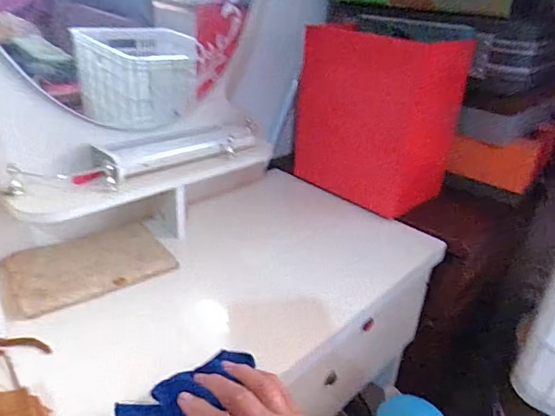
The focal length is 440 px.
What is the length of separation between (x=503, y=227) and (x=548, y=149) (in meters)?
0.262

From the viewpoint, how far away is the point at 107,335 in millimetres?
475

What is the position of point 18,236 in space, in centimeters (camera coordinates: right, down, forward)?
(-33.6, 3.7, 58.1)

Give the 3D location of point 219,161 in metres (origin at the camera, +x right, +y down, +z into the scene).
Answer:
(-0.086, -0.070, 0.661)

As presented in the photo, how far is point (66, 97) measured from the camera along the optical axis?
1611 mm

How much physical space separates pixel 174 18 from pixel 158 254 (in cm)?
154.9

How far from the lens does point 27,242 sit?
590 mm

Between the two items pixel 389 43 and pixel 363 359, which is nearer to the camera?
pixel 363 359

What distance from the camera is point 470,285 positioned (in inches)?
33.64

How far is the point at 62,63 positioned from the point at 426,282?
194.4cm

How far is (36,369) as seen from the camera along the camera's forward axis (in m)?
0.433

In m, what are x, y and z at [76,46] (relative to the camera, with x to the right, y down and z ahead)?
(-0.637, -0.513, 1.414)

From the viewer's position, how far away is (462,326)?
0.860 metres

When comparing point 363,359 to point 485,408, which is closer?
point 363,359

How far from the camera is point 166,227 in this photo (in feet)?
2.137

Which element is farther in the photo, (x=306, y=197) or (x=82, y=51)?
(x=82, y=51)

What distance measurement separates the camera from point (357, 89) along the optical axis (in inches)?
29.36

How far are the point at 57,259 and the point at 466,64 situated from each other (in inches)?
26.00

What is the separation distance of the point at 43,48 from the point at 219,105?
1787 mm

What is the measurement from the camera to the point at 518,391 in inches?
25.23

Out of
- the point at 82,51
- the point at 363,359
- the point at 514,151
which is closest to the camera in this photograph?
the point at 363,359

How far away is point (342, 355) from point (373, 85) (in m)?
0.433

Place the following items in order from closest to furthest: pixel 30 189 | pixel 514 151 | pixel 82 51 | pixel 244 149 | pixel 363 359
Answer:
pixel 30 189 → pixel 363 359 → pixel 244 149 → pixel 514 151 → pixel 82 51
